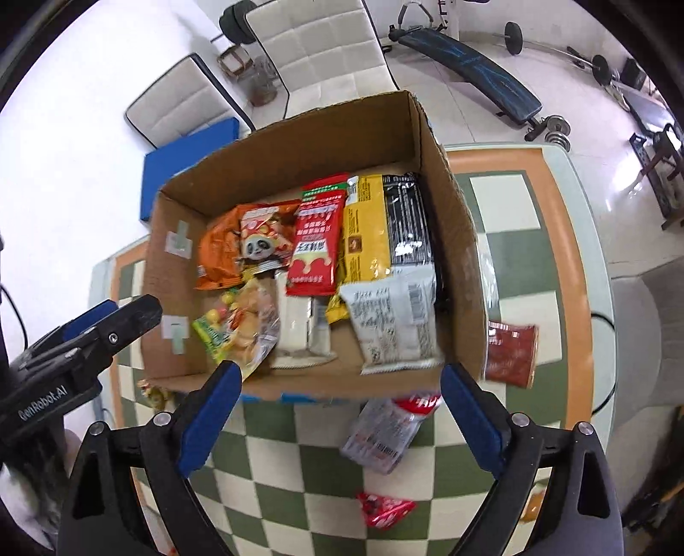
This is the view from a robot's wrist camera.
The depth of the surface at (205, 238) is 291 mm.
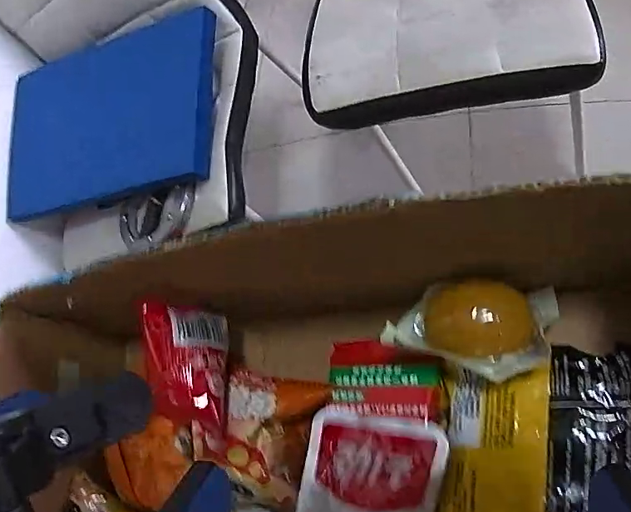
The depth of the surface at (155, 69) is 744 mm.
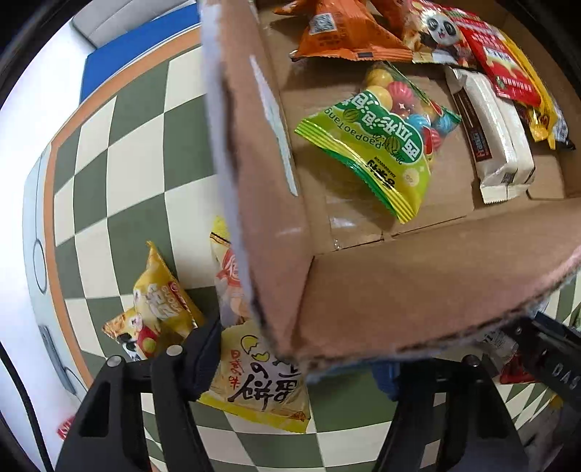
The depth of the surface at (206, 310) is 145 mm.
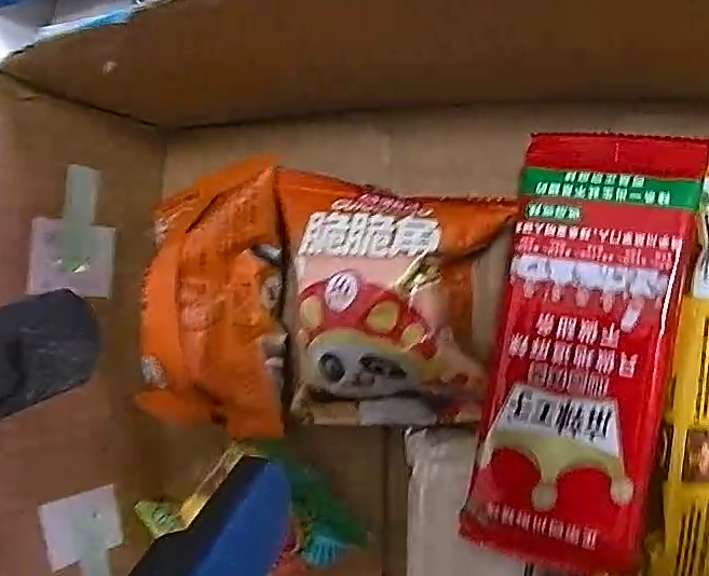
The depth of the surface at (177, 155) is 306 mm.
